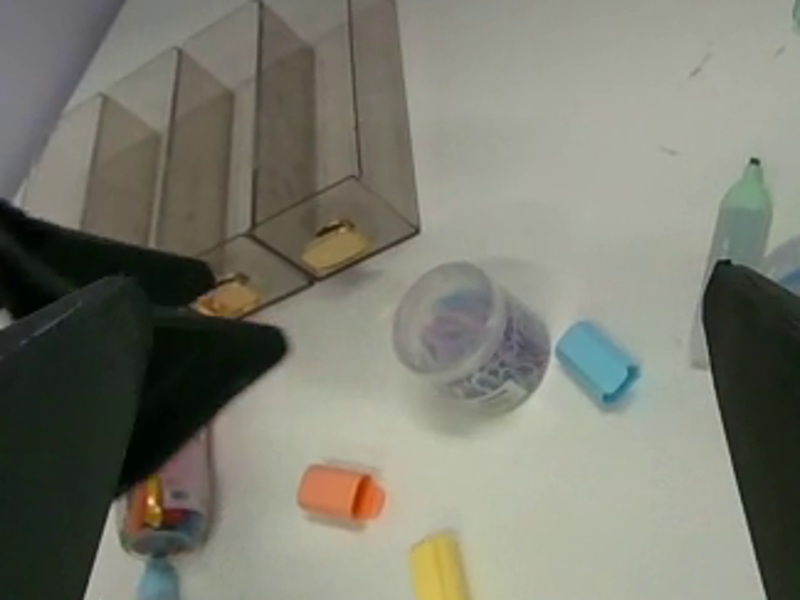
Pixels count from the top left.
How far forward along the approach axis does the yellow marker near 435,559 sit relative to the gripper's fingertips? 6.5 cm.
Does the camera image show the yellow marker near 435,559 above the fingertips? No.
